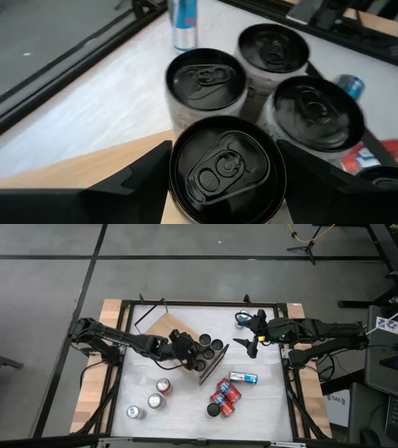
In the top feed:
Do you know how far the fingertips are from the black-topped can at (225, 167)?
Estimated at 0.020 m.
